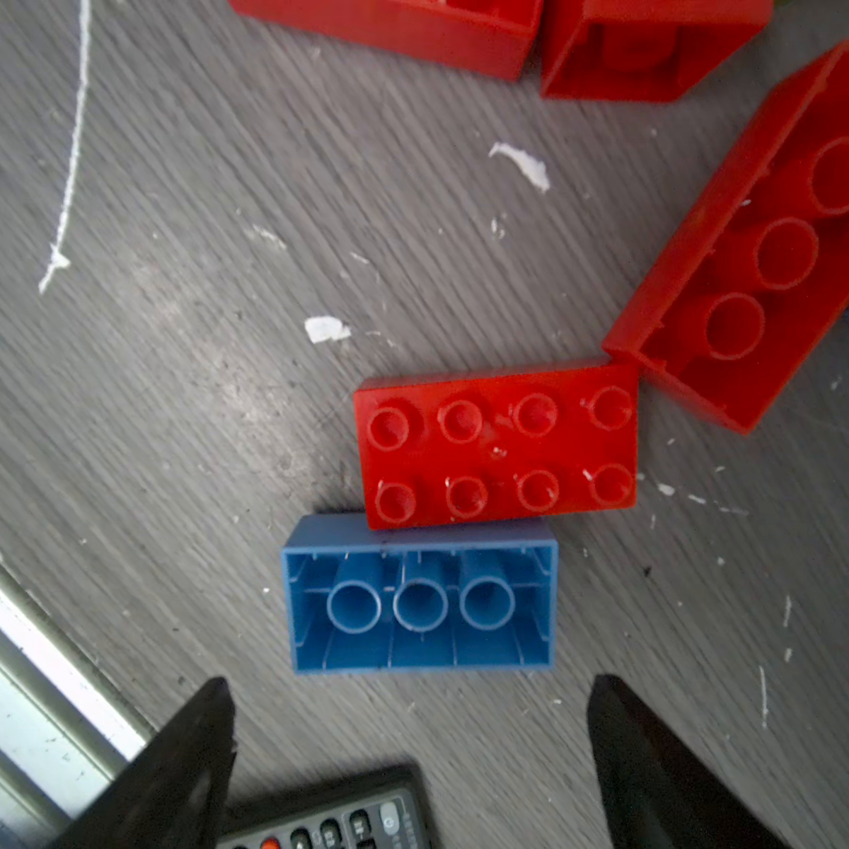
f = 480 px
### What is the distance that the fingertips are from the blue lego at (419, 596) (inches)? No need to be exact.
1 in.

